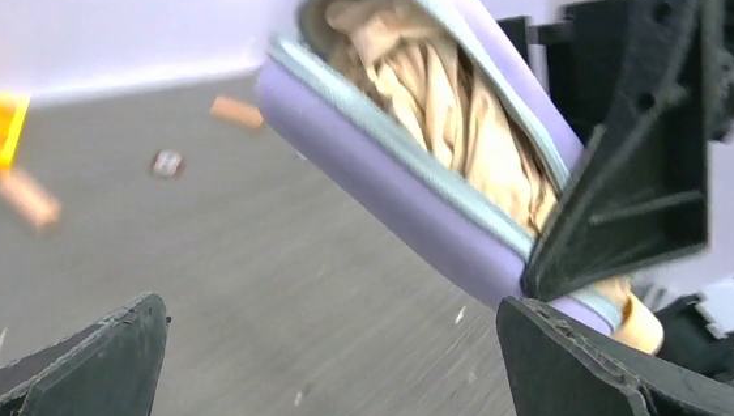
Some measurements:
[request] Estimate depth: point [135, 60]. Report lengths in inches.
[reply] 31.9 in
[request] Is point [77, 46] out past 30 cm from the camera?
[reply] yes
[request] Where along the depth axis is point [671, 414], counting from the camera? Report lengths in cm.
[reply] 7.3 cm
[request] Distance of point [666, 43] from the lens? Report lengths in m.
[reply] 0.199 m
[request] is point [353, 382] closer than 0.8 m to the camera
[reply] yes
